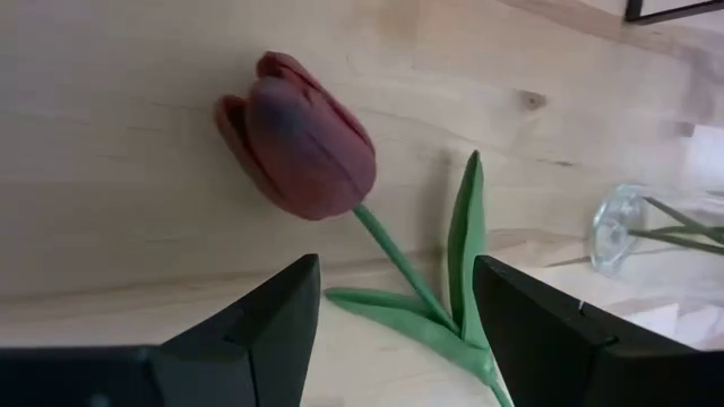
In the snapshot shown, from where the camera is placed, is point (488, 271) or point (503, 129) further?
point (503, 129)

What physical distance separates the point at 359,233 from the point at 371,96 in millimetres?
66

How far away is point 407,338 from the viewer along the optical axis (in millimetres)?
218

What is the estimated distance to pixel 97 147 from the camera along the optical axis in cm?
12.1

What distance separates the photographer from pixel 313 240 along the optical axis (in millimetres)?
170

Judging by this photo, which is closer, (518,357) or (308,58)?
(518,357)

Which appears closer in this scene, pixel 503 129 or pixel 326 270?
pixel 326 270

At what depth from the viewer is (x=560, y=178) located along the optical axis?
26.2cm

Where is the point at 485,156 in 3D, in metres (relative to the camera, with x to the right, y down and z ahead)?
(0.072, -0.030, 0.219)

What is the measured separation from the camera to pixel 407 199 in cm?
19.5

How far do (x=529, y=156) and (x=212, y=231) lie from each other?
198mm

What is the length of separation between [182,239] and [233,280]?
0.091ft

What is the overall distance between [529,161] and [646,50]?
0.149 meters

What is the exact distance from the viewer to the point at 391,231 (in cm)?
19.3

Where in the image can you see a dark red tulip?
(301, 147)

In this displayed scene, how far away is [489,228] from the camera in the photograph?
0.231 m

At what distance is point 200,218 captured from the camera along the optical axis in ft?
0.469

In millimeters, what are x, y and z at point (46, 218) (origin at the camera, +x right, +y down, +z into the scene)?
(-104, 4, 118)

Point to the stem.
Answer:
(389,249)
